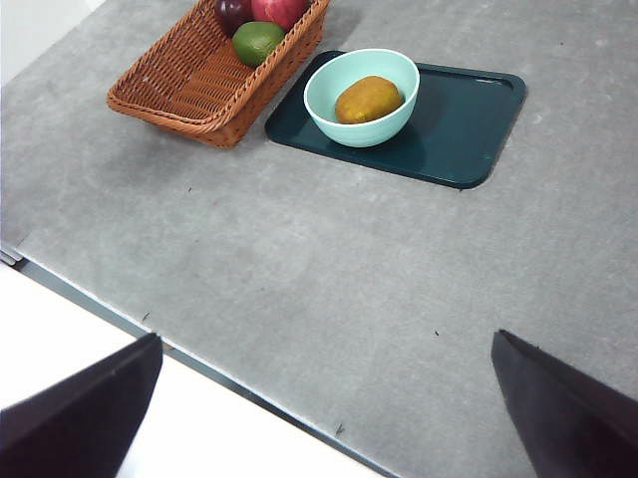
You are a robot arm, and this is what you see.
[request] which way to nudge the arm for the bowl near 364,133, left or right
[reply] Right
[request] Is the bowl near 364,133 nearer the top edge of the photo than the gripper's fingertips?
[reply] Yes
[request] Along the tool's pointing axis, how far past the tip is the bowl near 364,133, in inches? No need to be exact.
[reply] 14 inches
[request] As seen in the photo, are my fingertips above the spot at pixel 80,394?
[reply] Yes
